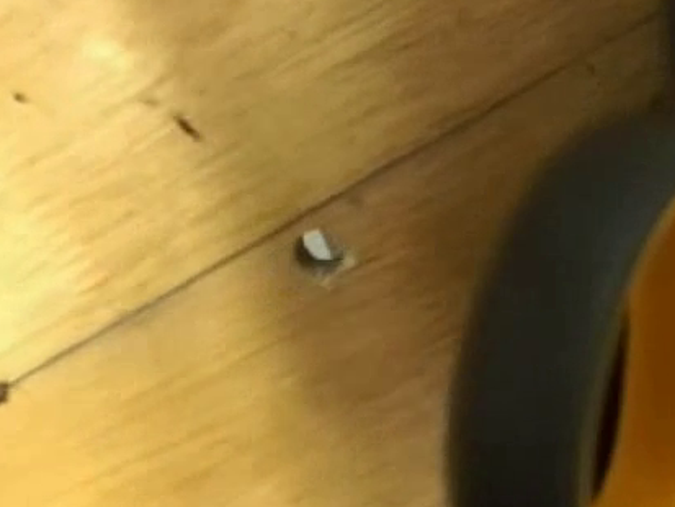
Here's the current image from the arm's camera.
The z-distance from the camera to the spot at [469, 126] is 22.8 centimeters.
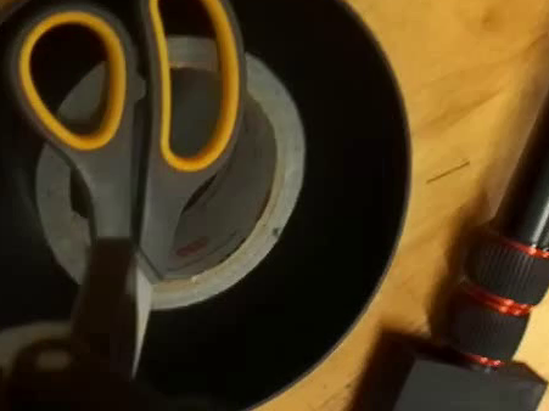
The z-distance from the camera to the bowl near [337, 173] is 34.3 centimeters.
